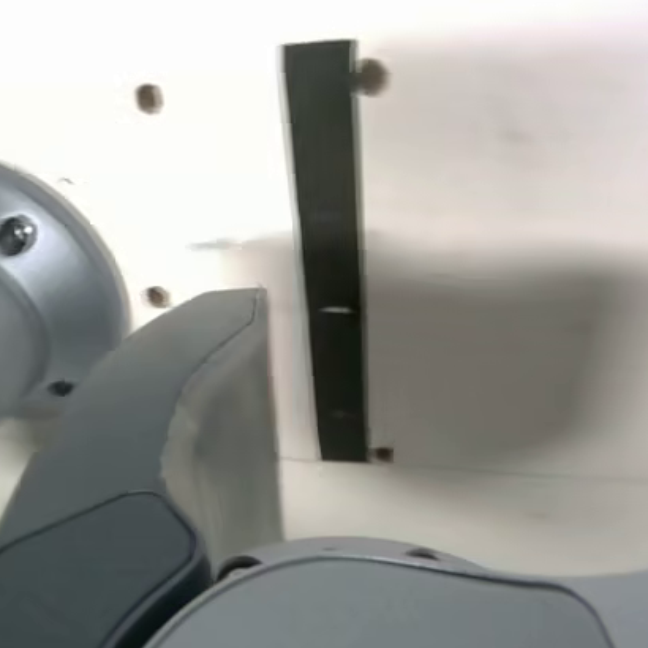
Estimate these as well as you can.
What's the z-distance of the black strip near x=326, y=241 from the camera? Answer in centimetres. Its depth is about 19.3 centimetres.
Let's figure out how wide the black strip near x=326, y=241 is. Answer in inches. About 0.8 inches across.
